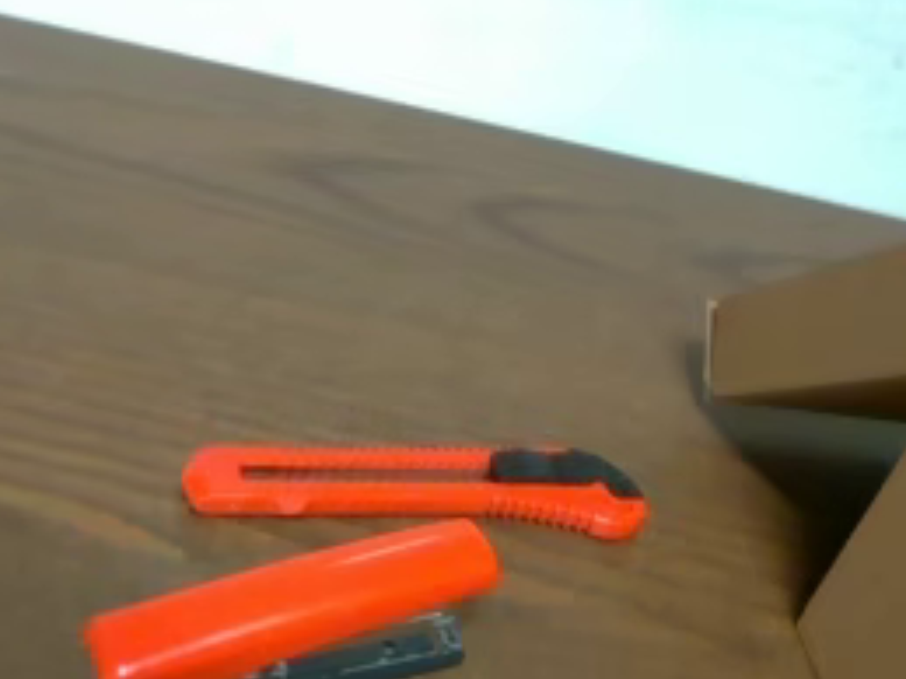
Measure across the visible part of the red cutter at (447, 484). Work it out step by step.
True span ≈ 14.4 cm
Endpoints: (187, 468), (641, 497)
Span in the image = √((641 − 187)² + (497 − 468)²) = 455 px
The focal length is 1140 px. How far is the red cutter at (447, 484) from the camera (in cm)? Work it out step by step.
Distance from the camera = focal length × true span / span in the image = 1140 × 14.4 / 455 = 36.1 cm
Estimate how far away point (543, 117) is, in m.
0.597
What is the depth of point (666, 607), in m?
0.349
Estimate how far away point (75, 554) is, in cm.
31.3
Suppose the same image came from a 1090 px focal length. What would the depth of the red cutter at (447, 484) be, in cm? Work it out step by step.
Distance from the camera = focal length × true span / span in the image = 1090 × 14.4 / 455 = 34.5 cm
